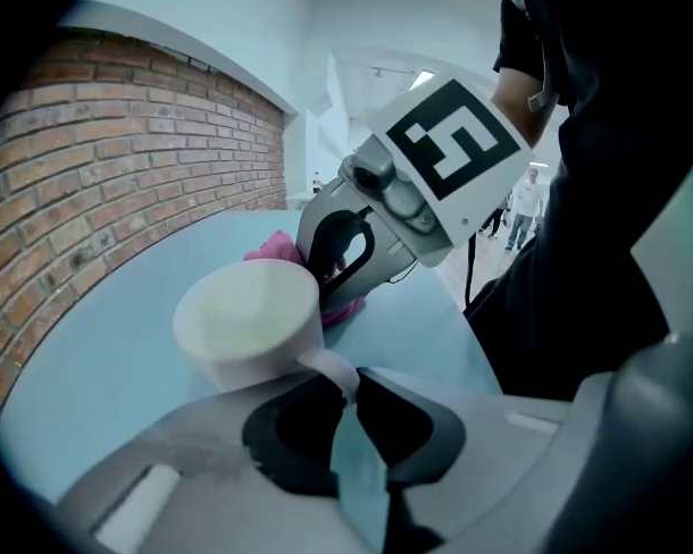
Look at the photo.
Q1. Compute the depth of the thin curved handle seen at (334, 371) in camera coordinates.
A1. 0.083 m.

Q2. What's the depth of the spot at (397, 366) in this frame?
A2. 0.152 m.

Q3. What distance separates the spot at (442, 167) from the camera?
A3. 0.069 m.

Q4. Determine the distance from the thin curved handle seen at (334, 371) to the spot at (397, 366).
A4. 0.096 m.

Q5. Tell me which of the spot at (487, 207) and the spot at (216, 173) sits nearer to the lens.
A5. The spot at (487, 207).

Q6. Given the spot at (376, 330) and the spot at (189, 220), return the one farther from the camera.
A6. The spot at (189, 220).

